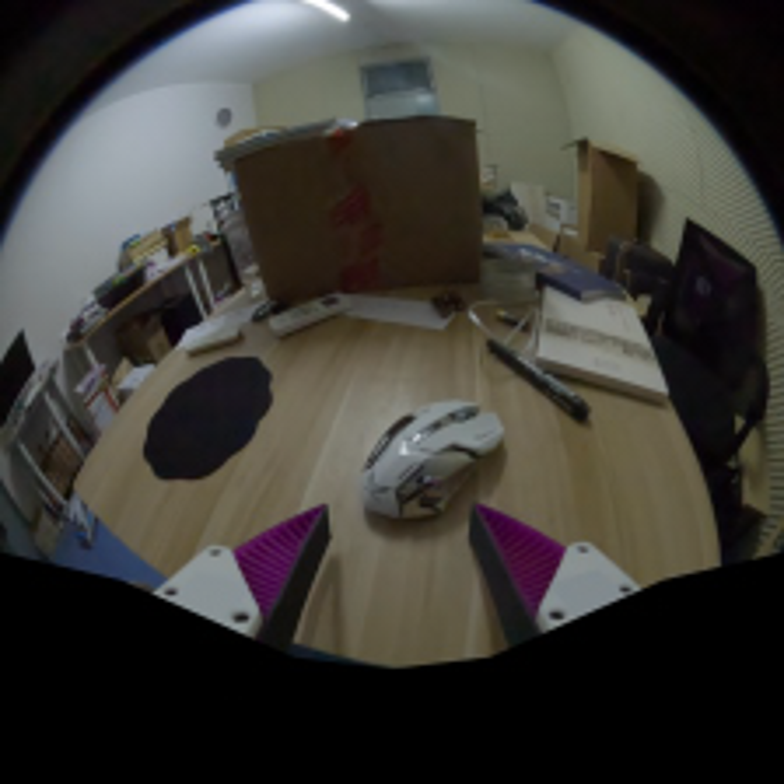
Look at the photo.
Input: Does the white mouse at 414,470 surpass 10 centimetres in width?
Output: no
Input: I want to know how far the white mouse at 414,470 is from the camera.
Output: Depth: 19.5 centimetres.
